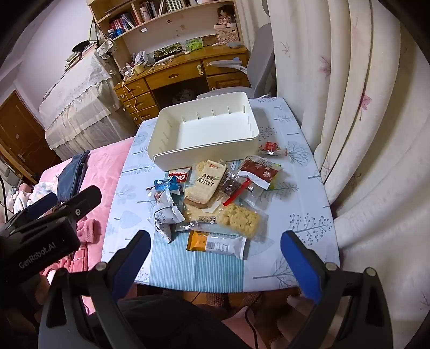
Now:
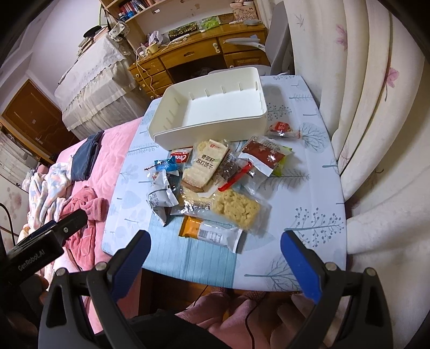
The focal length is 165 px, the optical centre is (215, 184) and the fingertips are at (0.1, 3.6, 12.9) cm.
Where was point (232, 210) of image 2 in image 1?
[237, 221]
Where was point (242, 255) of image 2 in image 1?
[248, 260]
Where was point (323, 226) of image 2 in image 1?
[315, 227]
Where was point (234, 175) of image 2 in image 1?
[235, 190]
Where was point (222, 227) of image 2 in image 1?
[227, 237]
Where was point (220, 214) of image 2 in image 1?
[226, 225]
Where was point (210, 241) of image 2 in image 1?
[217, 251]
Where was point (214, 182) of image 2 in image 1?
[216, 199]
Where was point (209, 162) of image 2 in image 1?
[210, 180]
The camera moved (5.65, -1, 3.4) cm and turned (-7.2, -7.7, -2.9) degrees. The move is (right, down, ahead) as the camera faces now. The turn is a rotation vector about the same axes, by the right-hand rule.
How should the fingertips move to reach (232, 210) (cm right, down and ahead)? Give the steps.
Same point in image 1: (237, 221)
Lens distortion: small
Without the rotation = (237, 221) rotated by (7.2, 7.7, 2.9) degrees = (258, 202)
Shift in x = 258 - 232 = 26 px
Pixels from centre = 258 - 215 = 43 px
Depth = (focal length * move right - pixels from centre * move ahead) / shift = (165 * 5.65 - 43 * 3.4) / 26 = (932.25 - 146.2) / 26 = 786.05 / 26 = 30.2 cm
Right of the camera = (x - centre x) * depth / focal length = (232 - 215) * 30.2 / 165 = 3.1 cm
Down from the camera = (y - centre y) * depth / focal length = (210 - 184) * 30.2 / 165 = 4.8 cm
Offset = (right, down, depth) - fingertips = (3.1, 4.8, 30.2) - (0.1, 3.6, 12.9) = (3.0, 1.2, 17.3) cm
If I closed now, would that point be between the fingertips? no
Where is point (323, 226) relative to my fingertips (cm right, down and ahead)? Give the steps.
Same point in image 1: (315, 227)
Lens distortion: too large to triangulate
Estimated depth ≈ 27.1 cm
Right of the camera ≈ 21.7 cm
Down from the camera ≈ 8.4 cm
Offset = (right, down, depth) - fingertips = (21.7, 8.4, 27.1) - (0.1, 3.6, 12.9) = (21.6, 4.8, 14.2) cm
If I closed now, would that point be between the fingertips? no
